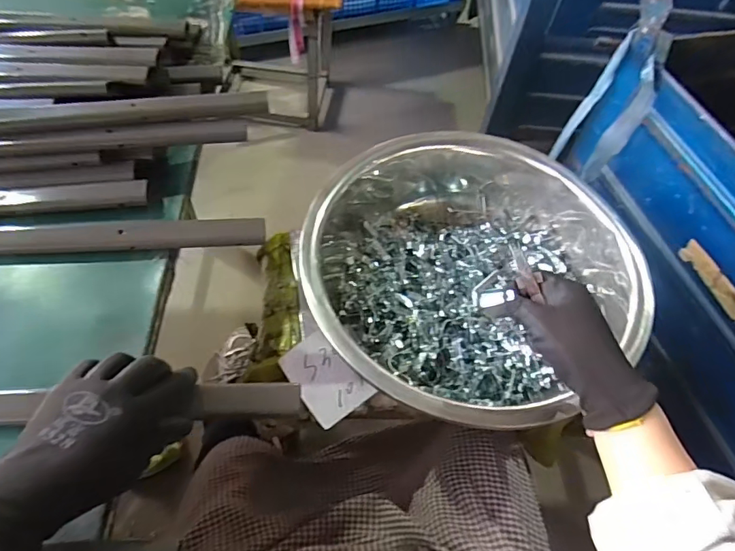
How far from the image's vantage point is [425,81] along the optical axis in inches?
74.83

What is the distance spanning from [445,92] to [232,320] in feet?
3.827

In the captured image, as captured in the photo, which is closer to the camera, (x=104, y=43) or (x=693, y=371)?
(x=104, y=43)

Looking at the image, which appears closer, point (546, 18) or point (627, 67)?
point (627, 67)

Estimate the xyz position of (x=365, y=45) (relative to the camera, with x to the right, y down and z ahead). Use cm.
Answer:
(-1.0, -98.6, 210.3)

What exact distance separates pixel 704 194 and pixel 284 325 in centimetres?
58.5

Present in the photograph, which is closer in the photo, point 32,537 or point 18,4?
point 32,537

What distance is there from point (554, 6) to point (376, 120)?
66.4cm

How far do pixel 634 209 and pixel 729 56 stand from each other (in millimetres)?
324

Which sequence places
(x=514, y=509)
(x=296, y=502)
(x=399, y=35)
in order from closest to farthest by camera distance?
(x=514, y=509), (x=296, y=502), (x=399, y=35)

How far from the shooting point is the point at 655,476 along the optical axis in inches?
13.40

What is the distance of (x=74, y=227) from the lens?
0.480 metres

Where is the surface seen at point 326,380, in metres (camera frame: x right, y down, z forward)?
(-0.048, 0.122, 0.566)

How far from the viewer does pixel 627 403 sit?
13.99 inches

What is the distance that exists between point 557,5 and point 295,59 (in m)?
0.777

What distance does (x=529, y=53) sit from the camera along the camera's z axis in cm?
126.0

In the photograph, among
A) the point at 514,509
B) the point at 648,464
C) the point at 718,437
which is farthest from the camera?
the point at 718,437

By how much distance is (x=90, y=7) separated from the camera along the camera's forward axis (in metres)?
0.705

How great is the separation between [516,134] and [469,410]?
118.2cm

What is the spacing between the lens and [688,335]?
752 millimetres

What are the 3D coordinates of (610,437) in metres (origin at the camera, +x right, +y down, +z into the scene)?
(0.181, 0.121, 0.366)

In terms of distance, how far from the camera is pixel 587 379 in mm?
379

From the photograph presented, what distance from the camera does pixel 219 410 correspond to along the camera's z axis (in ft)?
1.322
